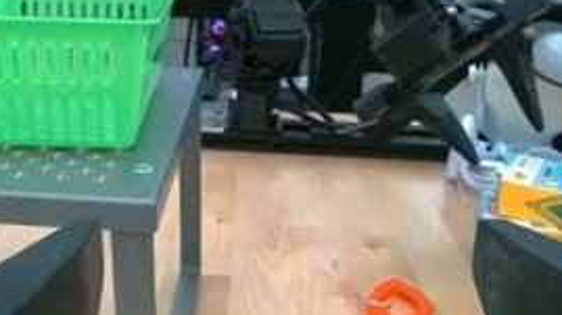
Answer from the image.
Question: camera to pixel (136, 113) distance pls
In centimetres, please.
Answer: 28.2 centimetres

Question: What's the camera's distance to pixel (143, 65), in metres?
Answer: 0.268 metres

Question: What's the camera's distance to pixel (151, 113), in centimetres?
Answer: 34.0 centimetres

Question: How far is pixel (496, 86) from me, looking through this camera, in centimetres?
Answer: 69.8 centimetres

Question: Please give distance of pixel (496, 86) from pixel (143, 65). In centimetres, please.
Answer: 50.9 centimetres

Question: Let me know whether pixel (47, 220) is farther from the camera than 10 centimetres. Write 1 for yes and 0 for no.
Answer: 1

